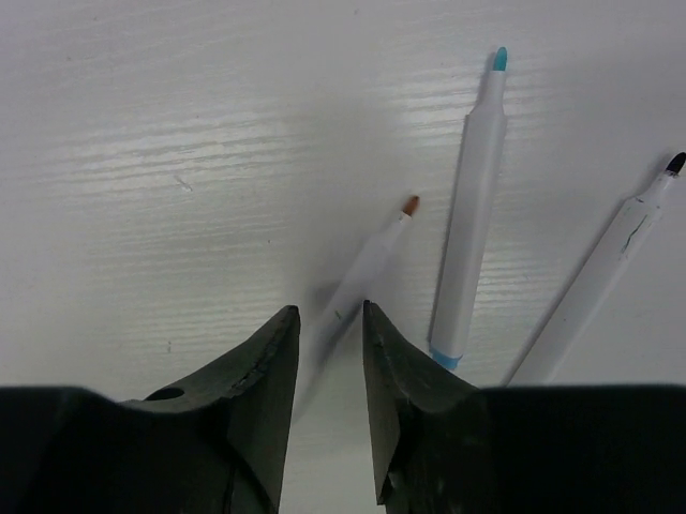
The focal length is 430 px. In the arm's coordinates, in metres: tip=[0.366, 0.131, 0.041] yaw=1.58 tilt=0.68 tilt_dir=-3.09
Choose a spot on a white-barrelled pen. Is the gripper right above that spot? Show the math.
White-barrelled pen: pixel (319, 337)
Where the gripper would land: (332, 303)
Error right in the picture ≈ -0.005 m
Error up in the picture ≈ -0.014 m
Picture right, in the arm's axes = (cos(yaw), sin(yaw)) = (cos(1.58), sin(1.58)) = (-0.009, 1.000)
Picture up, in the arm's axes = (-sin(yaw), cos(yaw)) = (-1.000, -0.009)
Move = error right × picture right + error up × picture up = -0.005 × (-0.009, 1.000) + (-0.014) × (-1.000, -0.009) = (0.014, -0.005) m
Target = tip + move = (0.366, 0.131) + (0.014, -0.005) = (0.380, 0.126) m
Distance to move = √(0.014² + (-0.005)²) = 0.015 m
Lined up (within 0.02 m)? 0.015 < 0.02, so yes
